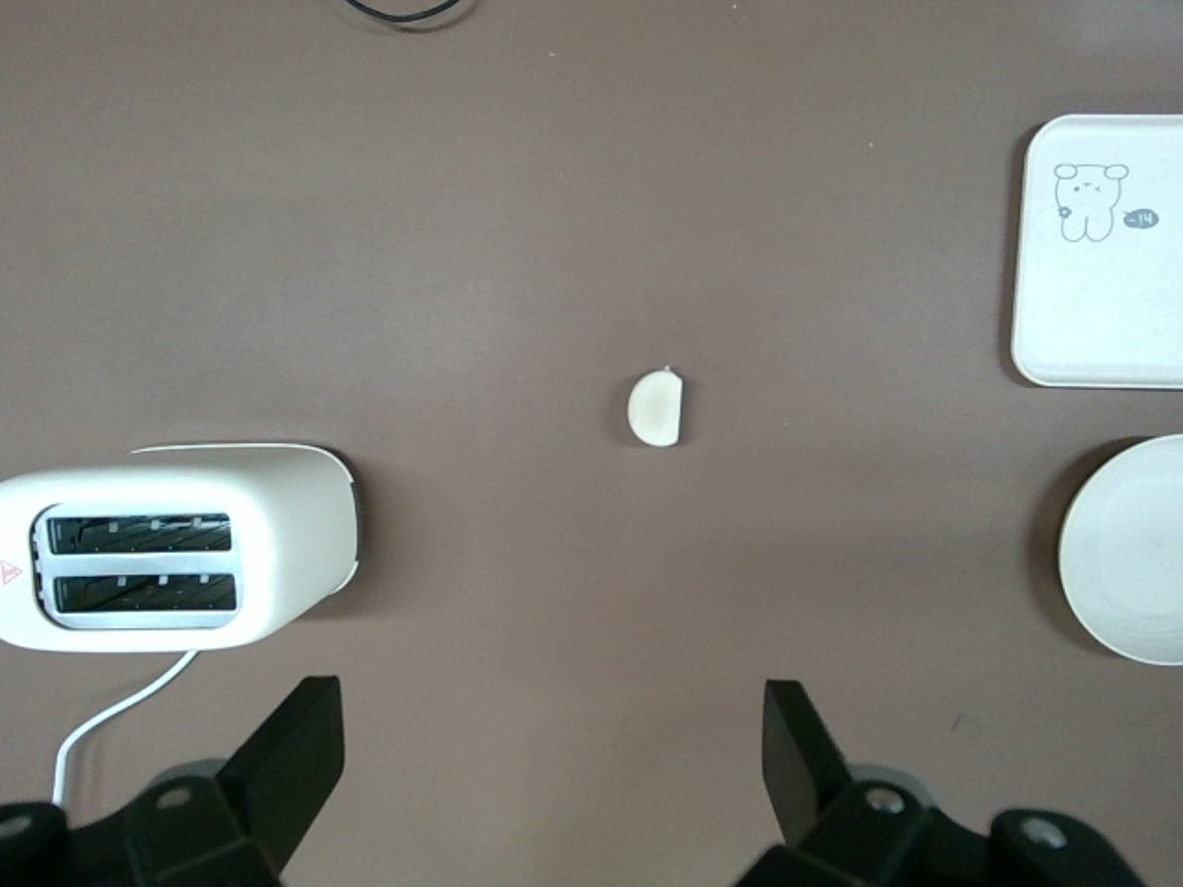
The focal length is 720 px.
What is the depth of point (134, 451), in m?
0.636
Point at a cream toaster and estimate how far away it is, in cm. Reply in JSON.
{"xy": [176, 544], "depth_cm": 53.3}
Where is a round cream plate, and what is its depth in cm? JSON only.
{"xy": [1132, 547], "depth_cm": 61.9}
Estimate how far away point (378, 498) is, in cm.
63.4
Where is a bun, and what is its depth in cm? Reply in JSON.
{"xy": [657, 409], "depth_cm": 59.7}
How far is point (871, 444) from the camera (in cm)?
61.9
